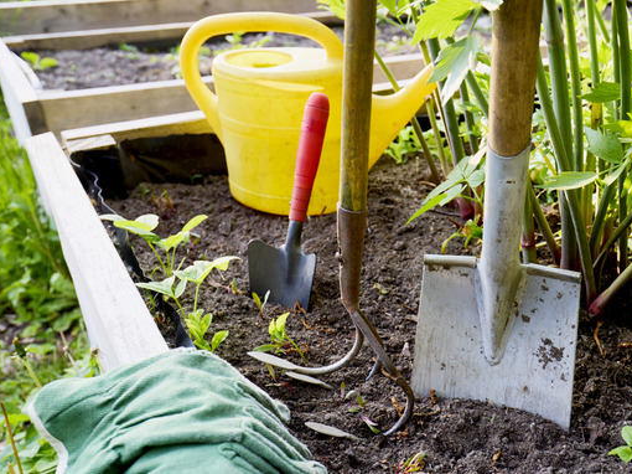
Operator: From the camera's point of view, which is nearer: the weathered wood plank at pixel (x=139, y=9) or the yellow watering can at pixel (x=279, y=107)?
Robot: The yellow watering can
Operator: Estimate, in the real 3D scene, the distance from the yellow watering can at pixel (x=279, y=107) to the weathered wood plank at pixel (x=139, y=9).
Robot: 1.545 m
